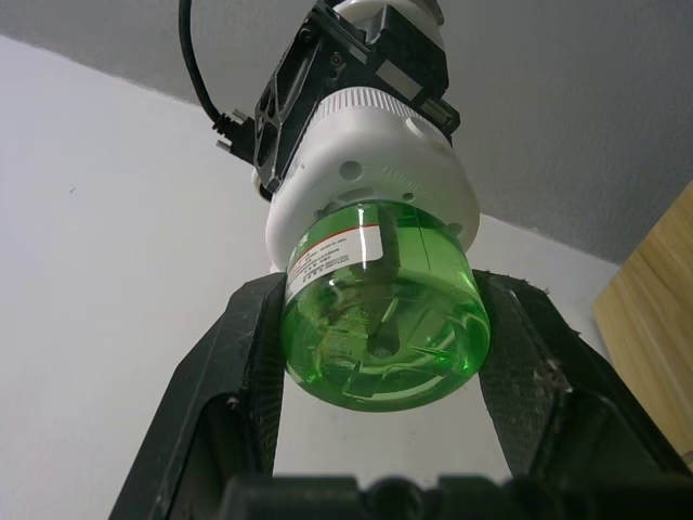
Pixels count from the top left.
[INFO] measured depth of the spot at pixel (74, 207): 46.0 cm
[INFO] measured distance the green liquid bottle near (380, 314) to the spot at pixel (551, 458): 3.7 cm
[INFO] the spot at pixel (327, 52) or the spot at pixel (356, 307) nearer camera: the spot at pixel (356, 307)
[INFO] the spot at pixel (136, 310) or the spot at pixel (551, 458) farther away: the spot at pixel (136, 310)
